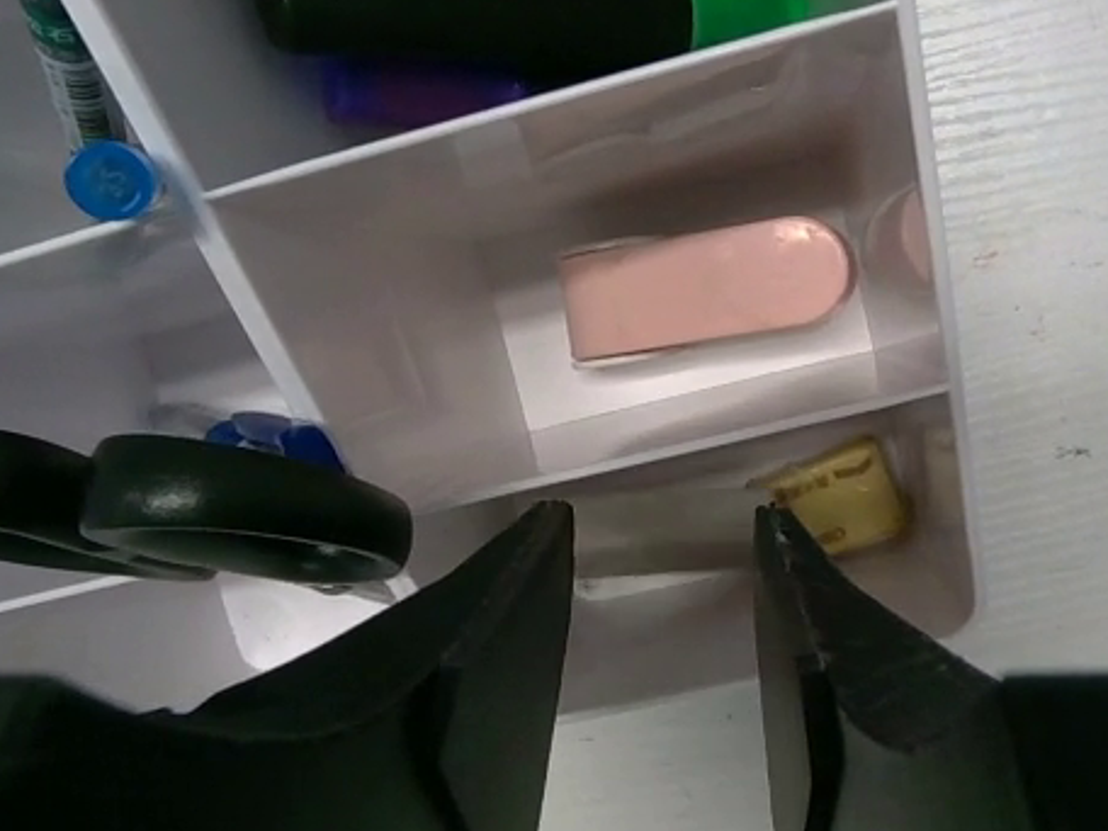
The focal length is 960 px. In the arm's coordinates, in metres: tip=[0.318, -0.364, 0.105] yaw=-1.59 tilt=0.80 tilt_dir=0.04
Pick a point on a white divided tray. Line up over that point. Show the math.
White divided tray: pixel (341, 278)
Where the gripper would land: (694, 456)
Error right in the image ≈ -0.054 m
Error up in the image ≈ 0.039 m
Image right, in the arm's axes = (cos(yaw), sin(yaw)) = (cos(-1.59), sin(-1.59)) = (-0.019, -1.000)
Image up, in the arm's axes = (-sin(yaw), cos(yaw)) = (1.000, -0.019)
Move = error right · image right + error up · image up = -0.054 · (-0.019, -1.000) + 0.039 · (1.000, -0.019) = (0.040, 0.053) m
Target = tip + move = (0.318, -0.364) + (0.040, 0.053) = (0.358, -0.311) m
Distance to move = √(0.040² + 0.053²) = 0.066 m
Lined up already (within 0.02 m)? 0.066 ≥ 0.02, so no
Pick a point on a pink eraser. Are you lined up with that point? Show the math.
Pink eraser: pixel (773, 275)
Where the gripper would land: (694, 456)
Error right in the image ≈ 0.018 m
Error up in the image ≈ 0.042 m
Image right, in the arm's axes = (cos(yaw), sin(yaw)) = (cos(-1.59), sin(-1.59)) = (-0.019, -1.000)
Image up, in the arm's axes = (-sin(yaw), cos(yaw)) = (1.000, -0.019)
Move = error right · image right + error up · image up = 0.018 · (-0.019, -1.000) + 0.042 · (1.000, -0.019) = (0.042, -0.019) m
Target = tip + move = (0.318, -0.364) + (0.042, -0.019) = (0.360, -0.383) m
Distance to move = √(0.042² + (-0.019)²) = 0.046 m
Lined up (within 0.02 m)? 0.046 ≥ 0.02, so no
